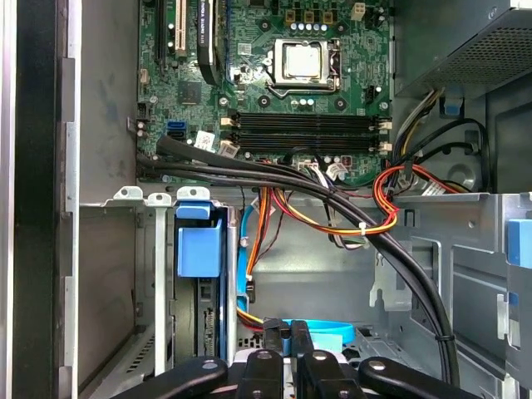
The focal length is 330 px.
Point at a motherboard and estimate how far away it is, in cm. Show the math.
Position in the image: (261, 81)
Edges: (138, 92), (389, 92)
Size in pixels = 389 - 138 = 251 px
Actual size ~ 24.5 cm
Depth = focal length * actual size / size in pixels = 330 * 24.5 / 251 = 32.2 cm
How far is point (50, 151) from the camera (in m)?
0.155
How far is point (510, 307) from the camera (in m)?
0.171
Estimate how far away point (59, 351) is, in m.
0.159
